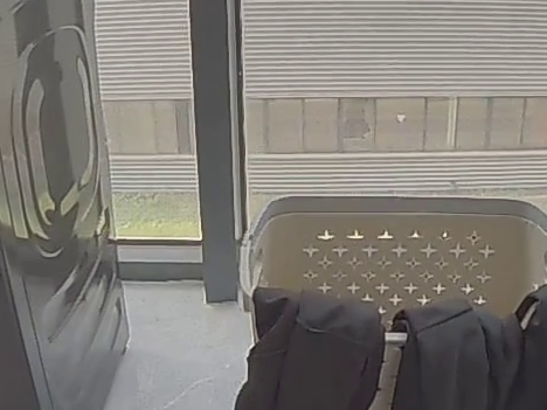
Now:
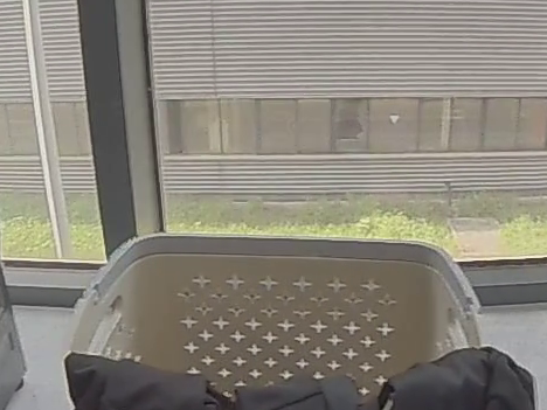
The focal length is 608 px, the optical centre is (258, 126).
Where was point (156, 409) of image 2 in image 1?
[345, 326]
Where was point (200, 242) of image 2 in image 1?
[326, 201]
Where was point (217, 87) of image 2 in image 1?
[302, 73]
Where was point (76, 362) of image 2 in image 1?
[260, 297]
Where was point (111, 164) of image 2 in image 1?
[212, 141]
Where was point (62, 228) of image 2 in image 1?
[148, 206]
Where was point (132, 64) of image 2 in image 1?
[231, 50]
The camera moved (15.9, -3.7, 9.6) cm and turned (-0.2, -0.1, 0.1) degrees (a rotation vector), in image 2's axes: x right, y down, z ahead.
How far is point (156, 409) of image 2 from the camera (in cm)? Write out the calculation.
In image 1: (345, 326)
Lens distortion: too large to triangulate
Depth by eye ≈ 44.0 cm
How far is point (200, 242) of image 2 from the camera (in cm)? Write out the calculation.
In image 1: (326, 201)
Lens distortion: small
With the camera's turn undone = (326, 201) rotated by (0.2, 0.1, -0.1) degrees = (327, 199)
Disparity in x = 327 − 200 = 127 px
Pixels from centre = 327 − 258 = 69 px
Depth = (focal length × move right − pixels from centre × move ahead) / disparity = (608 × 15.9 − 69 × 9.6) / 127 = (9667.2 − 662.4) / 127 = 9004.8 / 127 = 70.9 cm
